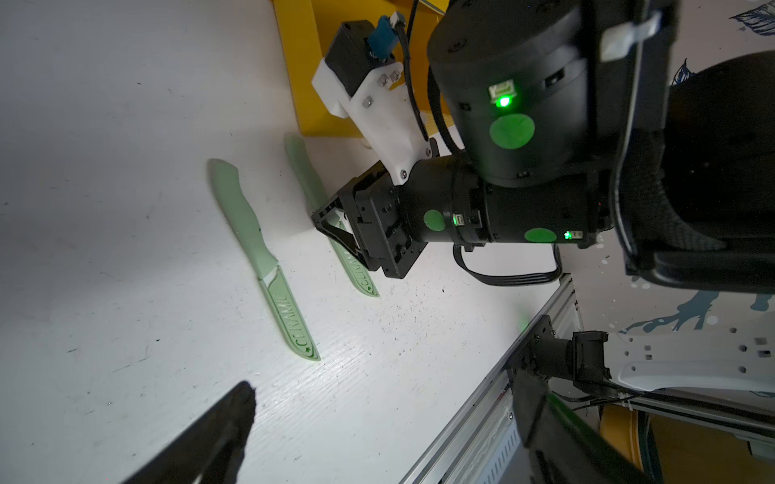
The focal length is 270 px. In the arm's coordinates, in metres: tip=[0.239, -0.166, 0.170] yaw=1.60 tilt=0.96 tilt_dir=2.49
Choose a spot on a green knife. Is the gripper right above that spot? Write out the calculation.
Green knife: at (222, 172)
Where the gripper would land: (250, 342)
Gap right in the image: about -0.033 m
Gap up in the image: about 0.121 m
Image right, in the arm's axes = (cos(yaw), sin(yaw)) = (cos(1.60), sin(1.60)) = (-0.029, 1.000)
Image up, in the arm's axes = (-sin(yaw), cos(yaw)) = (-1.000, -0.029)
Move = gap right * image right + gap up * image up = -0.033 * (-0.029, 1.000) + 0.121 * (-1.000, -0.029) = (-0.120, -0.037) m
Target = tip + move = (0.239, -0.166) + (-0.120, -0.037) = (0.119, -0.203) m
Length of the move = sqrt((-0.120)^2 + (-0.037)^2) = 0.126 m
Lined up (within 0.02 m)? 0.126 >= 0.02, so no
